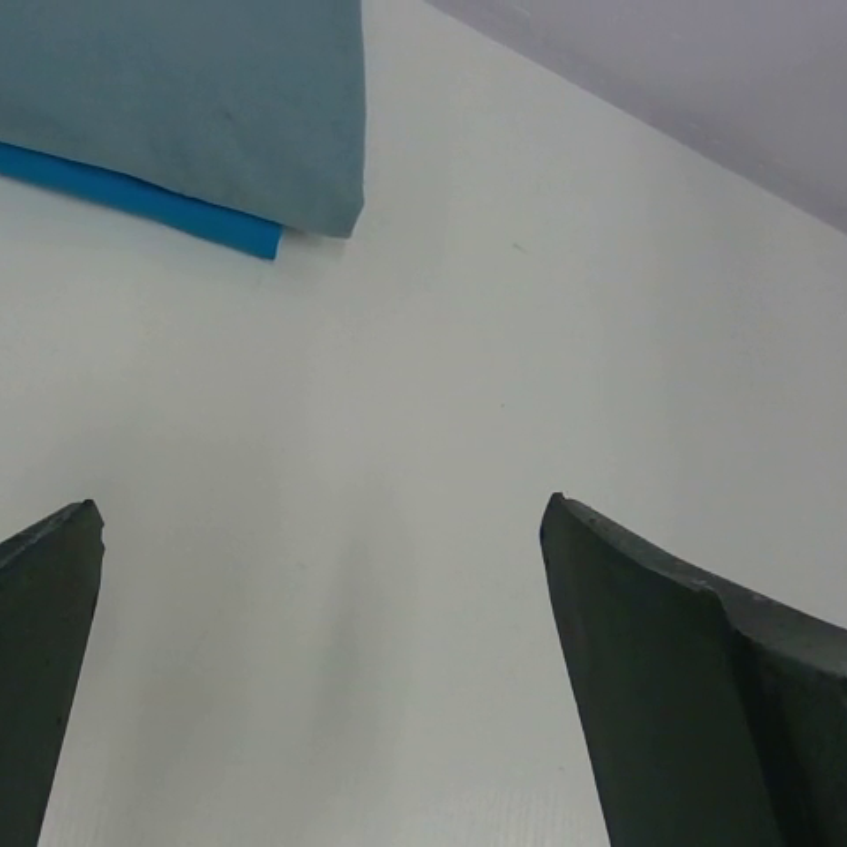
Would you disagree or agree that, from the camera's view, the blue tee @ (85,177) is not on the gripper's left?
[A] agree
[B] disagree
B
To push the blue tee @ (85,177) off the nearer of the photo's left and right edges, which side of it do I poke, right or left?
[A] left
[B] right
B
